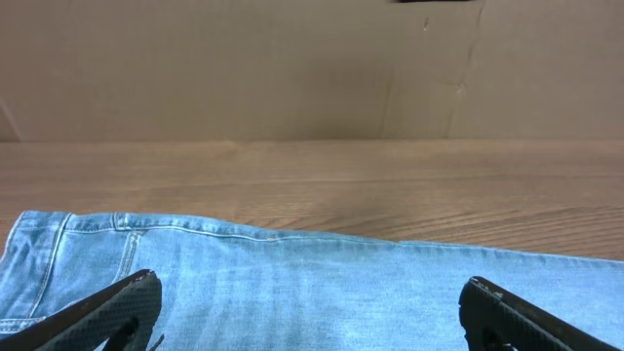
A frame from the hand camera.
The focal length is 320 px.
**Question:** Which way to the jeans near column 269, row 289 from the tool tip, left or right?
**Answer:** left

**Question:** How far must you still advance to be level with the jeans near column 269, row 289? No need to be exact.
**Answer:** 15 cm

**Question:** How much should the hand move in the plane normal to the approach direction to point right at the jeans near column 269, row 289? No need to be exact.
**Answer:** left by 4 cm, down by 16 cm

